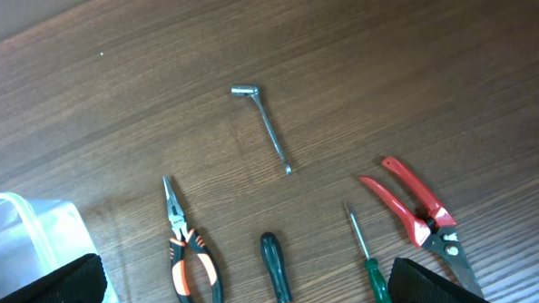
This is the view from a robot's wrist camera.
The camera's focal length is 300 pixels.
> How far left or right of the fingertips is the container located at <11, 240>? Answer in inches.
Just about 12.0 inches left.
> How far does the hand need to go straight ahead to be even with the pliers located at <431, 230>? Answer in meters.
Close to 0.185 meters.
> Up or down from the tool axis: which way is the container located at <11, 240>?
You'd move down.
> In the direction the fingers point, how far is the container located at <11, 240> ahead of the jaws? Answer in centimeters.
Roughly 22.6 centimeters.
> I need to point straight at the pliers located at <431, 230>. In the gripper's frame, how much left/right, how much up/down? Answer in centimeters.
The gripper should go 19.9 centimeters right and 12.6 centimeters down.
